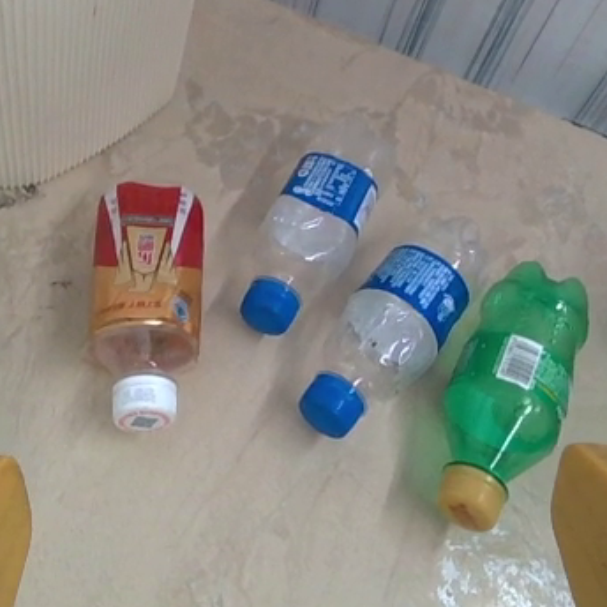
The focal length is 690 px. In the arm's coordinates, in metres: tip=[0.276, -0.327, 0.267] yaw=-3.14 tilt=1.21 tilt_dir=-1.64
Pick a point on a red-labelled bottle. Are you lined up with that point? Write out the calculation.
Red-labelled bottle: pixel (145, 277)
Going straight down, the gripper lands: below the picture
Offset right in the picture ≈ -0.035 m
Offset up in the picture ≈ 0.175 m
Picture right, in the arm's axes = (cos(yaw), sin(yaw)) = (cos(-3.14), sin(-3.14)) = (-1.000, -0.002)
Picture up, in the arm's axes = (-sin(yaw), cos(yaw)) = (0.002, -1.000)
Move = offset right · picture right + offset up · picture up = -0.035 · (-1.000, -0.002) + 0.175 · (0.002, -1.000) = (0.035, -0.175) m
Target = tip + move = (0.276, -0.327) + (0.035, -0.175) = (0.311, -0.502) m
Distance to move = √(0.035² + (-0.175)²) = 0.178 m
Lined up (within 0.02 m)? 0.178 ≥ 0.02, so no
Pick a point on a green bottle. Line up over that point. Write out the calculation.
Green bottle: pixel (512, 374)
Going straight down, the gripper lands: below the picture
Offset right in the picture ≈ 0.154 m
Offset up in the picture ≈ 0.145 m
Picture right, in the arm's axes = (cos(yaw), sin(yaw)) = (cos(-3.14), sin(-3.14)) = (-1.000, -0.002)
Picture up, in the arm's axes = (-sin(yaw), cos(yaw)) = (0.002, -1.000)
Move = offset right · picture right + offset up · picture up = 0.154 · (-1.000, -0.002) + 0.145 · (0.002, -1.000) = (-0.154, -0.145) m
Target = tip + move = (0.276, -0.327) + (-0.154, -0.145) = (0.122, -0.472) m
Distance to move = √((-0.154)² + (-0.145)²) = 0.212 m
Already lined up (within 0.02 m)? 0.212 ≥ 0.02, so no
